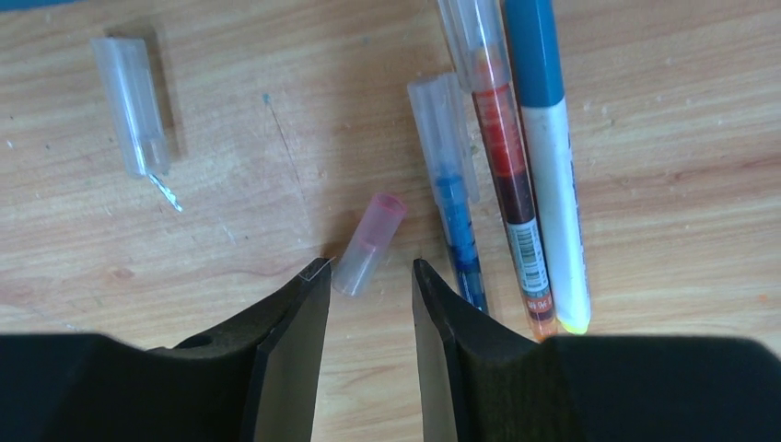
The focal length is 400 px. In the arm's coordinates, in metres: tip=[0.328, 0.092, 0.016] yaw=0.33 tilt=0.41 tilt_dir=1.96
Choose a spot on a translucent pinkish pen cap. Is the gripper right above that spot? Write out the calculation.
Translucent pinkish pen cap: at (386, 211)
Spot straight below the gripper: (371, 270)
Error right in the image ≈ 0.005 m
Error up in the image ≈ 0.025 m
Image right, in the arm's axes = (cos(yaw), sin(yaw)) = (cos(0.33), sin(0.33)) = (0.946, 0.324)
Image up, in the arm's axes = (-sin(yaw), cos(yaw)) = (-0.324, 0.946)
Move = error right × image right + error up × image up = 0.005 × (0.946, 0.324) + 0.025 × (-0.324, 0.946) = (-0.003, 0.025) m
Goal = tip + move = (0.328, 0.092) + (-0.003, 0.025) = (0.325, 0.117) m
Distance to move = √((-0.003)² + 0.025²) = 0.025 m
Lined up (within 0.02 m)? 0.025 ≥ 0.02, so no
